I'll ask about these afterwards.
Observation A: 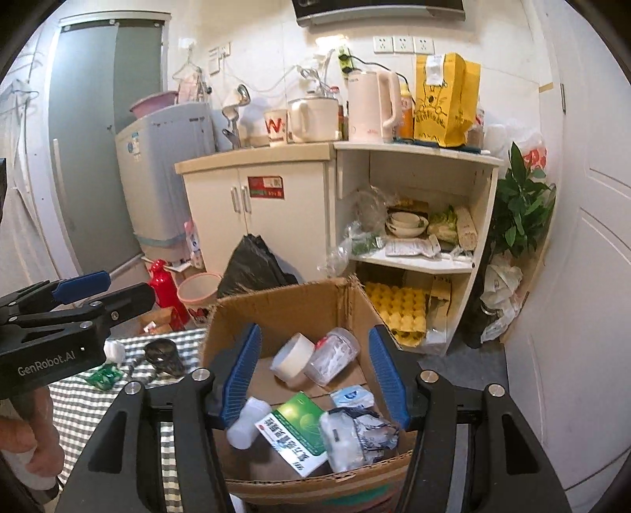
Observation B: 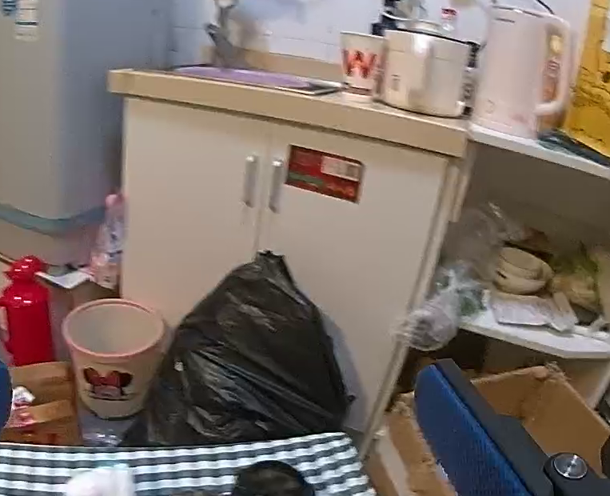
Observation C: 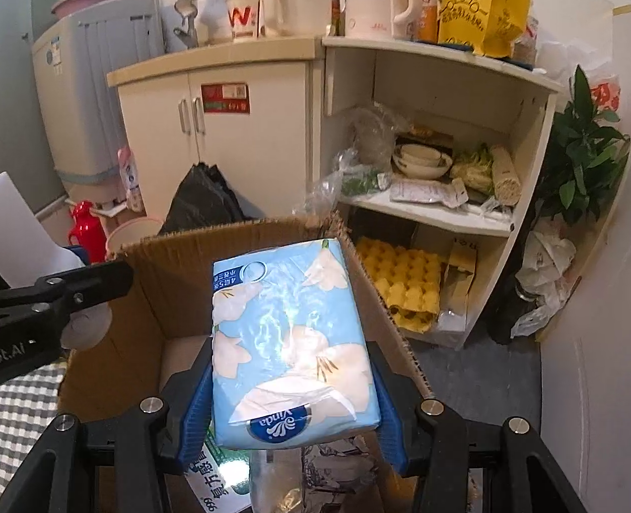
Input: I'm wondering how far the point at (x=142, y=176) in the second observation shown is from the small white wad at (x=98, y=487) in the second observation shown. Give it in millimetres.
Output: 796mm.
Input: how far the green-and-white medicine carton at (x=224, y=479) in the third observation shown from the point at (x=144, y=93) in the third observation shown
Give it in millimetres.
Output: 957mm.
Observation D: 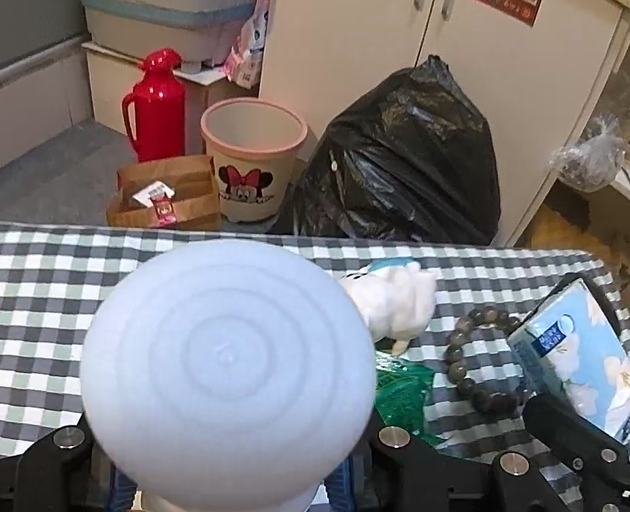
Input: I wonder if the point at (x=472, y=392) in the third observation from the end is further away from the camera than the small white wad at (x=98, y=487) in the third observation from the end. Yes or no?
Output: No.
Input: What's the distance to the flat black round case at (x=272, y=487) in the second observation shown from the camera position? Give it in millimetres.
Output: 399mm.
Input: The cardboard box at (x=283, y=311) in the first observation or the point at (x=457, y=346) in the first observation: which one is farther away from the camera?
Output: The point at (x=457, y=346) in the first observation.
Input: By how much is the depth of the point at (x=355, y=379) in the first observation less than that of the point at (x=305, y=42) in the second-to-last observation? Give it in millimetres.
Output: 122mm.
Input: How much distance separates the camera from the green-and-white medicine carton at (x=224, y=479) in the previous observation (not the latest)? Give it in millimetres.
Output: 166mm.
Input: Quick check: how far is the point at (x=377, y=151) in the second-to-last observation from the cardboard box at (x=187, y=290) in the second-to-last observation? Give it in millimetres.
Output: 581mm.
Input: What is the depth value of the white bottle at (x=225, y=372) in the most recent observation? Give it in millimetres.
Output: 60mm.
